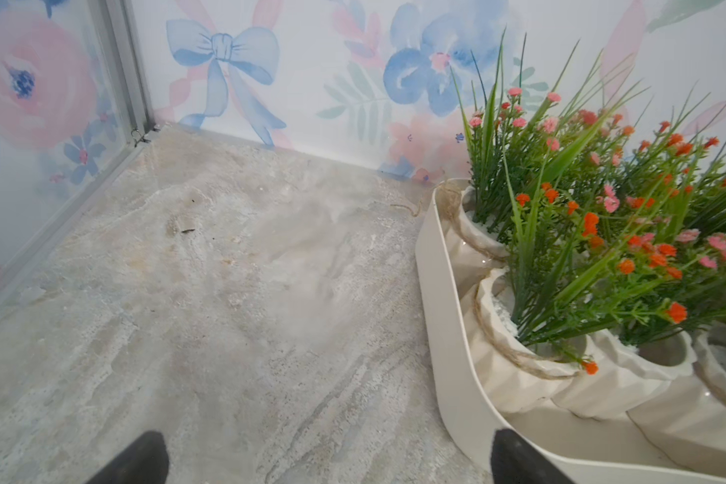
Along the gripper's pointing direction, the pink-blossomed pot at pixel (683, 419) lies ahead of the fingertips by 12 cm.
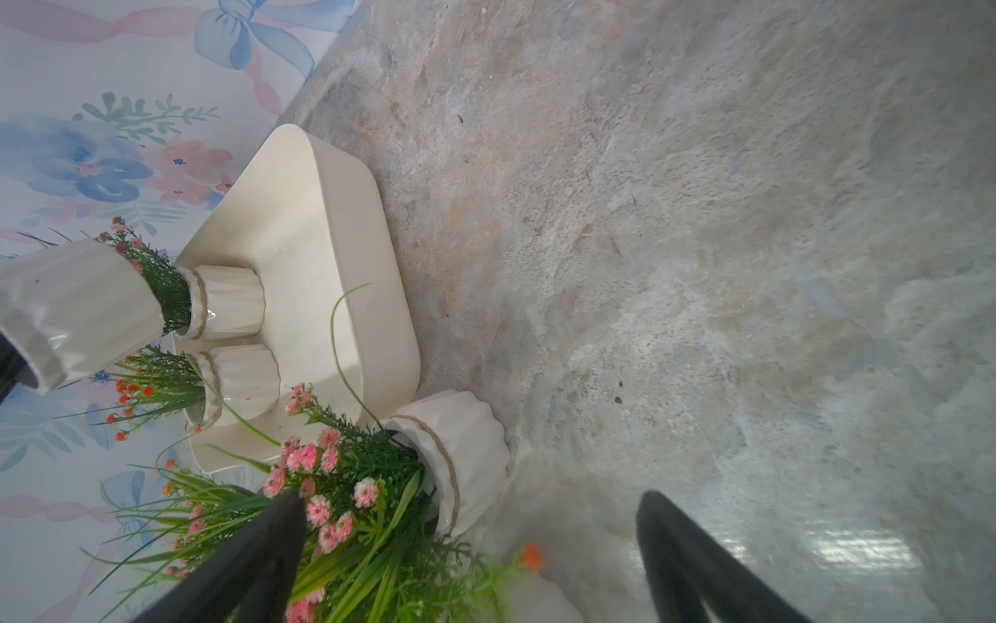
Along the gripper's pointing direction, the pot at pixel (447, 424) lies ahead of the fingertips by 13 cm.
